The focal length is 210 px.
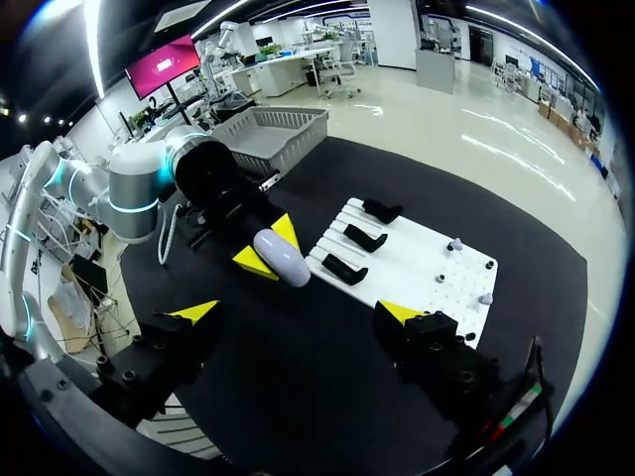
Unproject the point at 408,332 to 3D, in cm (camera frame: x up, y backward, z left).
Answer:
(-4.3, -7.4, -4.3)

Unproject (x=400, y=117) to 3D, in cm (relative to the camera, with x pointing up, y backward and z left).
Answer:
(134.4, -202.6, -111.1)

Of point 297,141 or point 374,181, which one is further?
point 297,141

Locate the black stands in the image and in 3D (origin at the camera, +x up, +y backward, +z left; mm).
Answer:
(357, 239), at (-12, -304, -76)

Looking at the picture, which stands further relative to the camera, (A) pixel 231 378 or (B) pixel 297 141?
(B) pixel 297 141

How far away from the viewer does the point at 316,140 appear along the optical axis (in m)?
0.511

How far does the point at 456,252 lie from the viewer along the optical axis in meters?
0.268

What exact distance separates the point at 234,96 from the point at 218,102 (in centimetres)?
24.9

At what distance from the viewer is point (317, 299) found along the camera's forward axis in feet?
0.946

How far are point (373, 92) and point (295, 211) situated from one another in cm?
324.0

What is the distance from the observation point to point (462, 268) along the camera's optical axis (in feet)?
0.824

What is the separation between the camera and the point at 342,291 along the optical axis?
0.288 m

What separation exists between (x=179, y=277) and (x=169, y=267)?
0.049 meters

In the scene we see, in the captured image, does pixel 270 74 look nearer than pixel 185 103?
No

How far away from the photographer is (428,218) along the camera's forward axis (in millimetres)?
322

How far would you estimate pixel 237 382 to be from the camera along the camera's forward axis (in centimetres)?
23.5

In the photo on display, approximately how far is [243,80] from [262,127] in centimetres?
415.2

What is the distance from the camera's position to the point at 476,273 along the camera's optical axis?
0.239 m
